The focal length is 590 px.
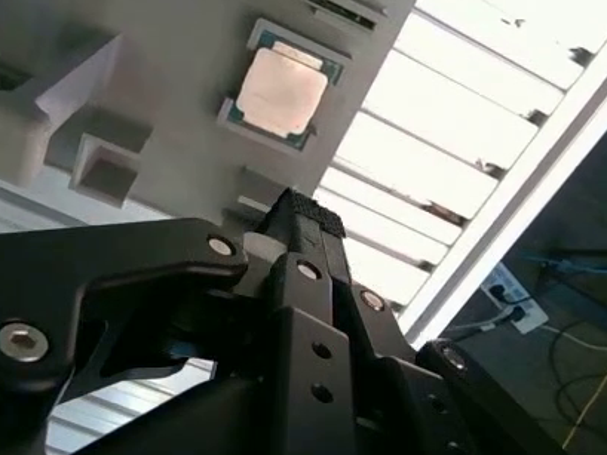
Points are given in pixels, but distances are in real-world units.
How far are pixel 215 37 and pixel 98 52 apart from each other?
66 mm

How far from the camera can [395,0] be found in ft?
1.063

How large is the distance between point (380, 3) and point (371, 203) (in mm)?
125

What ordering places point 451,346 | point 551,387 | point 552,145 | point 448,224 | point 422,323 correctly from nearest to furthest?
point 451,346, point 552,145, point 448,224, point 422,323, point 551,387

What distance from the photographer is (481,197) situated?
39.0 centimetres

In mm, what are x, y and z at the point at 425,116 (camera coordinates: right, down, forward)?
(73, -67, 363)

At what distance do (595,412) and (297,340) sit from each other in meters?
1.781

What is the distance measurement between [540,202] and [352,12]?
17.7 cm

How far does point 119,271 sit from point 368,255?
327 mm

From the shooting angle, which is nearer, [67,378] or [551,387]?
[67,378]

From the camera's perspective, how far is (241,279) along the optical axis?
117 mm

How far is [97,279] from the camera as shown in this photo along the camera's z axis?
88 mm

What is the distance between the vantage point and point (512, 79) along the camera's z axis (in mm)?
354

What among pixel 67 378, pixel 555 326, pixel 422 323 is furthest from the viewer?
pixel 555 326

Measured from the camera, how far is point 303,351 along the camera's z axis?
9.1 centimetres

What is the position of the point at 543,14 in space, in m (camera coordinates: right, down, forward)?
(0.132, -0.117, 0.337)

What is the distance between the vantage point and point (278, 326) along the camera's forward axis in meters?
0.097

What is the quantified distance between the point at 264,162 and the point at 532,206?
17.5 centimetres

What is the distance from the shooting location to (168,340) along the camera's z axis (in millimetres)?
108

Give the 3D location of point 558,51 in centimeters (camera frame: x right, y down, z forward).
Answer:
(14.4, -10.0, 34.7)

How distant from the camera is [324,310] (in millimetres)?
112

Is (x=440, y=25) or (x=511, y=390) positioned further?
(x=511, y=390)

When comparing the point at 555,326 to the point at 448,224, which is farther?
the point at 555,326
